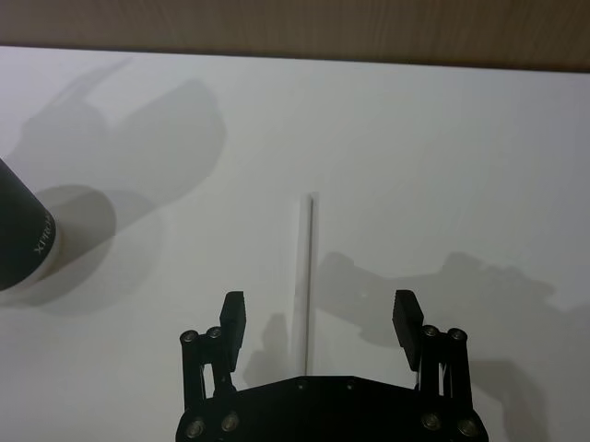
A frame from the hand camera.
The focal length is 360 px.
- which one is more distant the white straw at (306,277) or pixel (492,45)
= pixel (492,45)
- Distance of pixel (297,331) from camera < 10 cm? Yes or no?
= No
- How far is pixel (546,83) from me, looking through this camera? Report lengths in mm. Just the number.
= 302
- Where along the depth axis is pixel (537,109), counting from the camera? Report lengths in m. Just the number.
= 0.29
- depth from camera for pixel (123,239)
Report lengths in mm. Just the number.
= 248
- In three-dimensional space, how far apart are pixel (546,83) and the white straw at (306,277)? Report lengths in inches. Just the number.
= 10
